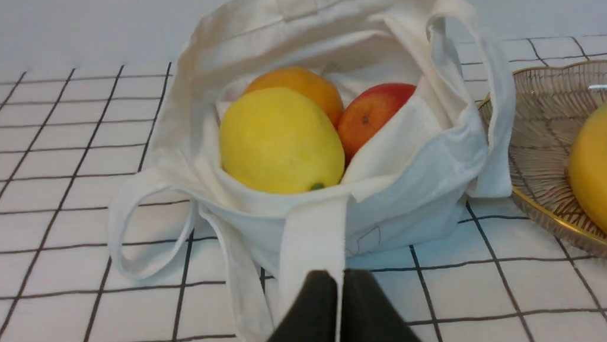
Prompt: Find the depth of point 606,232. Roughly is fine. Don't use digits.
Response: Three hundred twenty-six millimetres.

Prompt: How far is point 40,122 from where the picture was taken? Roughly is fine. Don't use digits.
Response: Four hundred seventy-nine millimetres.

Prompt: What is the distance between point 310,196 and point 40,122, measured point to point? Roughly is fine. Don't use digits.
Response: Three hundred twenty-three millimetres.

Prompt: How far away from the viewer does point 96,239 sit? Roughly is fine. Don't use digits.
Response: Three hundred fifty-nine millimetres.

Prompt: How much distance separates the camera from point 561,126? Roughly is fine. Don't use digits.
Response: Four hundred thirty-three millimetres.

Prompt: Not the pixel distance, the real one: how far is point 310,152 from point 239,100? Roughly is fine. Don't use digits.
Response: Fifty-seven millimetres.

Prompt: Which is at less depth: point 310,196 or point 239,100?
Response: Point 310,196.

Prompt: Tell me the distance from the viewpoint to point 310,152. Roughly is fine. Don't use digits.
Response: Two hundred seventy-three millimetres.

